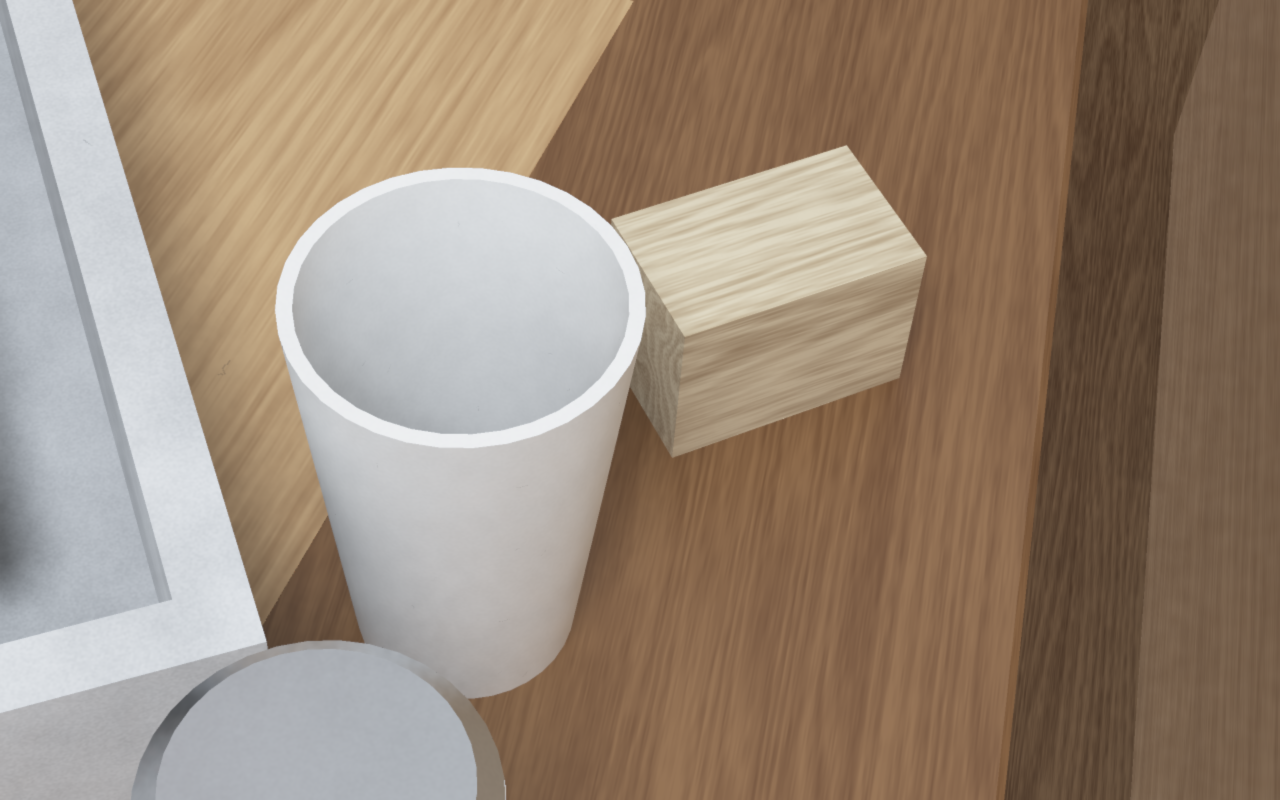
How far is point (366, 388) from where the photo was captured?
18.25 inches

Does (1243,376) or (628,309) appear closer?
(628,309)

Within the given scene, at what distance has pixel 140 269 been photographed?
45.4 centimetres

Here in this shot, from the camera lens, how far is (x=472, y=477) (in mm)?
406

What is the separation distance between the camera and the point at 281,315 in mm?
413

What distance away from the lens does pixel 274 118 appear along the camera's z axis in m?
0.587

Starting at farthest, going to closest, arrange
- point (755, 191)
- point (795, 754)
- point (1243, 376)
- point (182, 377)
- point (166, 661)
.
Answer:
point (1243, 376) → point (755, 191) → point (795, 754) → point (182, 377) → point (166, 661)

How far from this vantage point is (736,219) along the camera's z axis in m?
0.514

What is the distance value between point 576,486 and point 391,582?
4.6cm

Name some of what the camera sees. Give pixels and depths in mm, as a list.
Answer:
- cup (462, 353): 471 mm

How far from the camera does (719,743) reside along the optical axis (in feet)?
1.574

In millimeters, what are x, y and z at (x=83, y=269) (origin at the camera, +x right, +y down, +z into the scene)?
(-111, -26, 453)

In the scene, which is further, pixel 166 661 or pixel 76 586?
pixel 76 586

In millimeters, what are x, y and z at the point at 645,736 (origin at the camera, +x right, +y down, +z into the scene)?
(1, 71, 480)

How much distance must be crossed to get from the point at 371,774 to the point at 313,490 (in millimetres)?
200

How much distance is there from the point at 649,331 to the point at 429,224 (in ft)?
0.273

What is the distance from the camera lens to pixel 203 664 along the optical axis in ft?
1.314

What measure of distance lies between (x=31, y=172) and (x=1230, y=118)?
1197 millimetres
